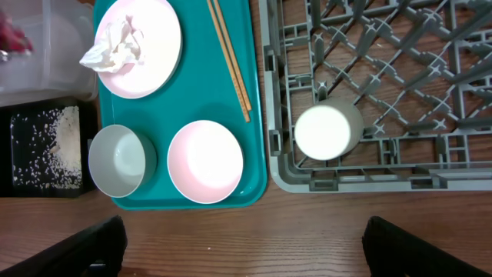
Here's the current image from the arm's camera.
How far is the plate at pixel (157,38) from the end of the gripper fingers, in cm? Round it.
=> 43 cm
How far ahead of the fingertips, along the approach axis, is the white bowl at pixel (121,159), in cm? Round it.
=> 33 cm
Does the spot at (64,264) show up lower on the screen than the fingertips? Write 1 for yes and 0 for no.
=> 1
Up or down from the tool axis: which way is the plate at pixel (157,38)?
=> up
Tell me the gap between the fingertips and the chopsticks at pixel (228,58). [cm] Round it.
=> 34 cm
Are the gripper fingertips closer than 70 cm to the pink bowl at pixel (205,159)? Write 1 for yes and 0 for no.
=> 1
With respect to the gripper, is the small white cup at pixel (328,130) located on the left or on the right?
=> right
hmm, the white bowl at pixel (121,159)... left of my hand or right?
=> left
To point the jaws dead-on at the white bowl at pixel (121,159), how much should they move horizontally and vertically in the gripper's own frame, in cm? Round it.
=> left: 23 cm and down: 16 cm
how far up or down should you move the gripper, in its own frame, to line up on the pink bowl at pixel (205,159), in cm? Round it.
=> down: 13 cm
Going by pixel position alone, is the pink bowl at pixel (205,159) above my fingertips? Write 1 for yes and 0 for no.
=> 1
